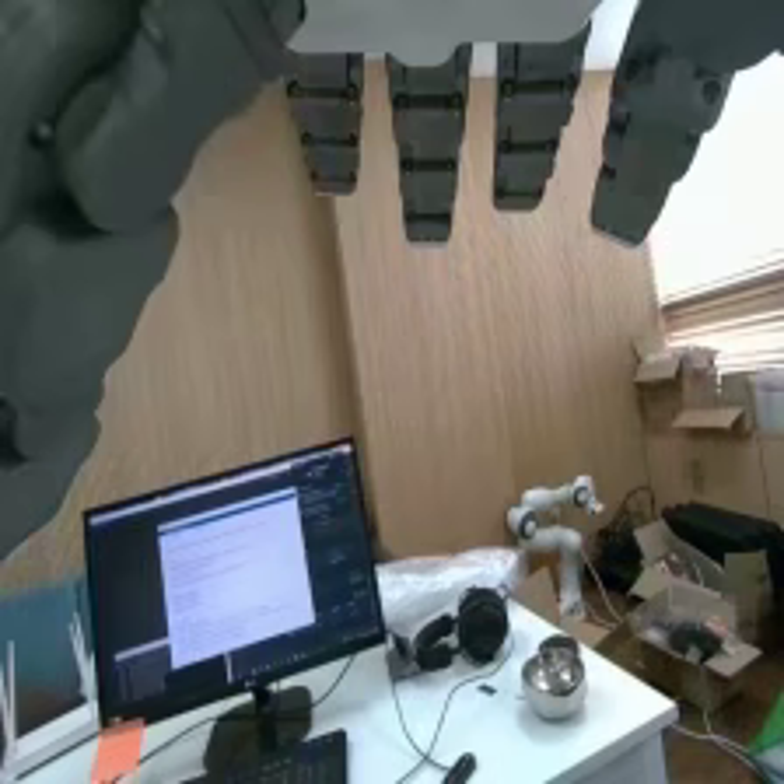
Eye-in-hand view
What's the depth of the monitor in this frame? Use millimeters. Number only. -> 945
How long do you think the monitor is? Use millimeters. Number only. -> 524
